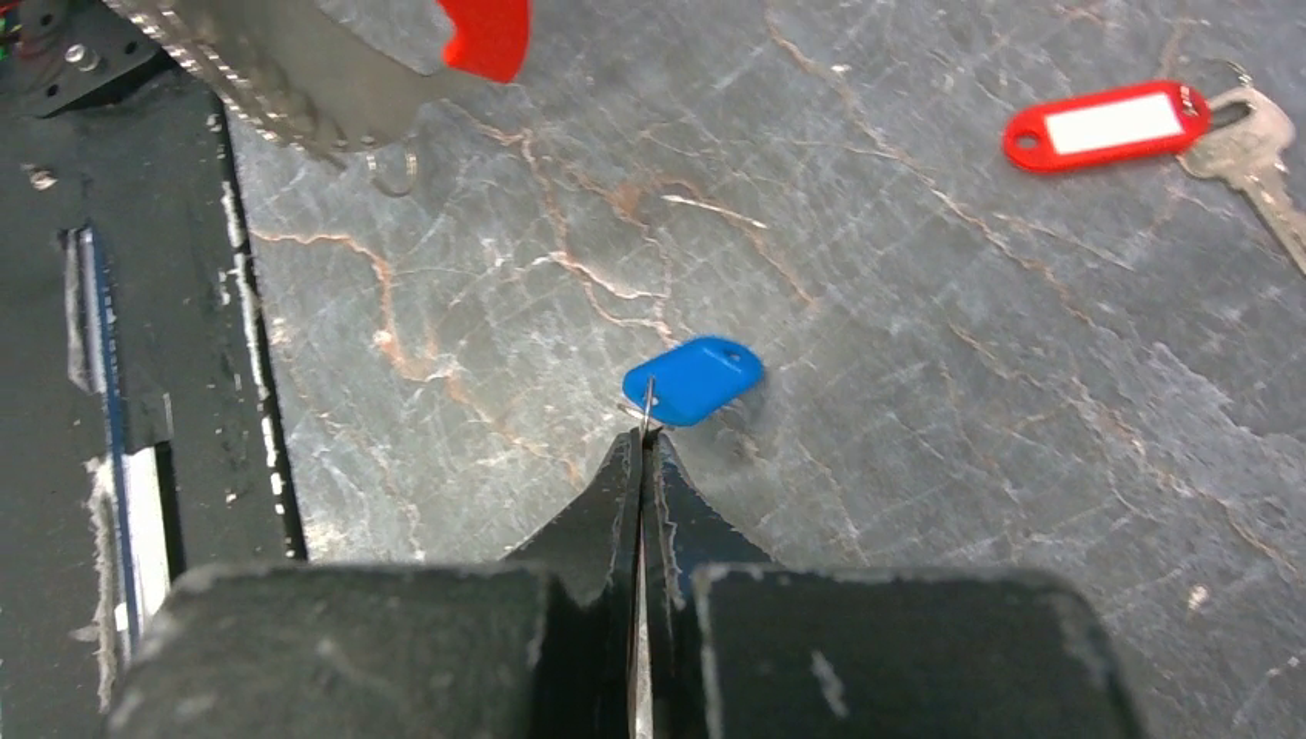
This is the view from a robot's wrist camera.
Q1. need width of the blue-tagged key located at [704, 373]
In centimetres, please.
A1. 2.0 cm

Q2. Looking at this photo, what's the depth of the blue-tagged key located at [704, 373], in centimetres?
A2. 17.2 cm

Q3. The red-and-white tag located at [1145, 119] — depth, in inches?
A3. 6.9 in

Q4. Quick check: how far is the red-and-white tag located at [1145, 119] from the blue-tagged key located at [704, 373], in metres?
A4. 0.135 m

